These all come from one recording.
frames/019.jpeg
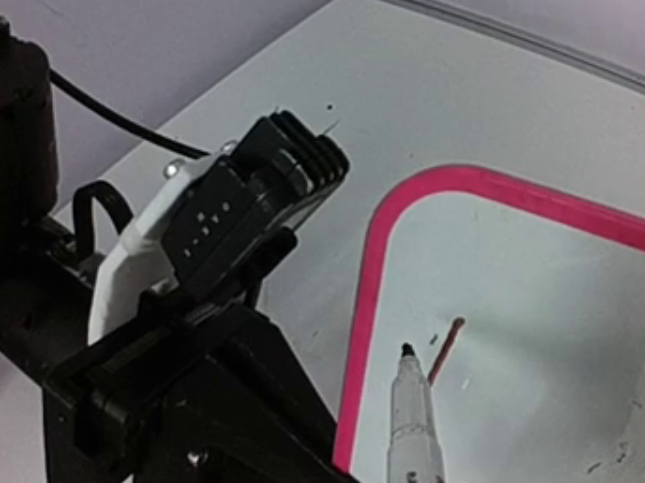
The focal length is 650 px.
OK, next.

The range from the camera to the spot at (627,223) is 125mm.
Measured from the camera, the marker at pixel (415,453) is 104mm away.
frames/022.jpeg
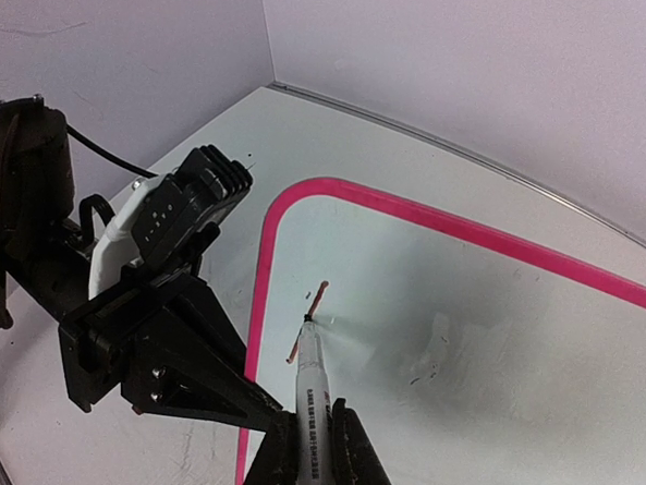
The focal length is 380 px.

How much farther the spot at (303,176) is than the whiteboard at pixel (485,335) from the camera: 391mm.
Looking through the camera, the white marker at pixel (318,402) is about 95mm away.
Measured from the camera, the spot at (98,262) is 148mm away.
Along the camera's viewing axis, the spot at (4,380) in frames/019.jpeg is 465mm out.
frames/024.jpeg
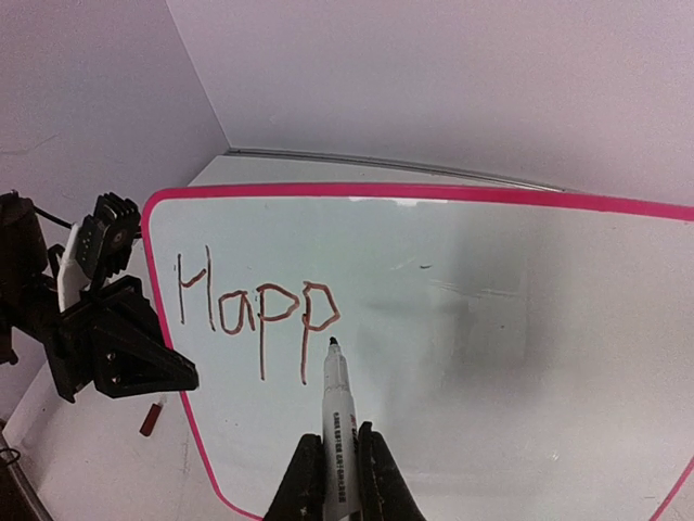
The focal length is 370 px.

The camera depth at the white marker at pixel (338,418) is 97mm.
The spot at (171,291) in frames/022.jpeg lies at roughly 179mm from the camera.
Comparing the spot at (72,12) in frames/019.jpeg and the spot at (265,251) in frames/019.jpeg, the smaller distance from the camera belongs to the spot at (265,251) in frames/019.jpeg.
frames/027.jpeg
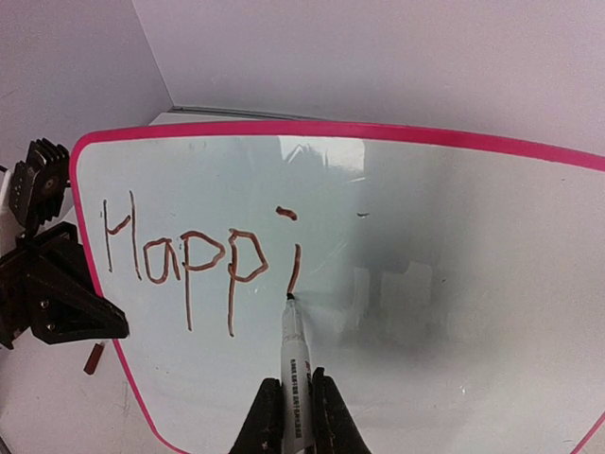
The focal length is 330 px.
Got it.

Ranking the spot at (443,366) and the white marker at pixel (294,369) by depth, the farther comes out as the spot at (443,366).
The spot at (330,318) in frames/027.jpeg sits 145mm from the camera.
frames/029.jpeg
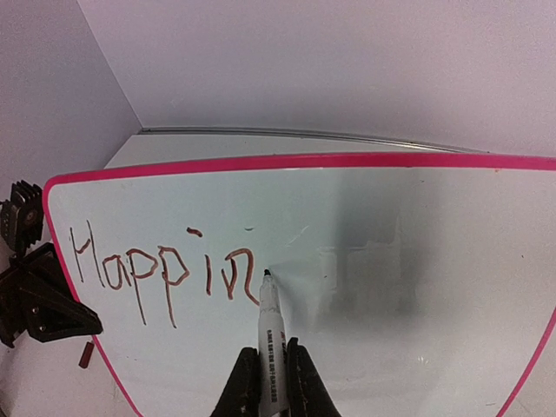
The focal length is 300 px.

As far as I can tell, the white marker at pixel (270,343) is 93mm from the camera.
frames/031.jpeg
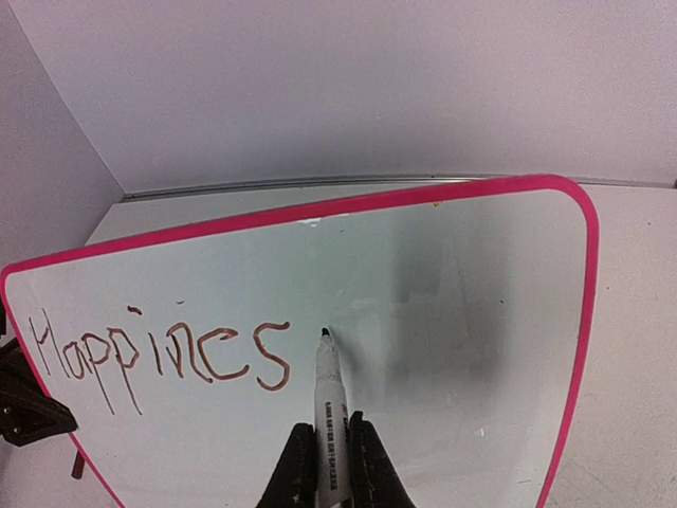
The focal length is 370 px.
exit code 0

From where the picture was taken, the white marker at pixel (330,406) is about 97mm away.
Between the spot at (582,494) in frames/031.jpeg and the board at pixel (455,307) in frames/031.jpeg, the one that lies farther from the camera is the spot at (582,494) in frames/031.jpeg.
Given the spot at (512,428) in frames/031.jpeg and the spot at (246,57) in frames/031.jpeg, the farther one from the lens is the spot at (246,57) in frames/031.jpeg.
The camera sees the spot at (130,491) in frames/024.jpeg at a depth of 327mm.
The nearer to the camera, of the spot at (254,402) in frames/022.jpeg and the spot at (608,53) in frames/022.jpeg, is the spot at (254,402) in frames/022.jpeg.
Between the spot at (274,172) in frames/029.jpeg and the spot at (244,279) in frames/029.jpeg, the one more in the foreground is the spot at (274,172) in frames/029.jpeg.
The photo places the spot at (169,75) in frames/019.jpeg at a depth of 630mm.
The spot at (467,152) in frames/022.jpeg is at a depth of 543mm.
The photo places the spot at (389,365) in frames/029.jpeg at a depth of 154mm.
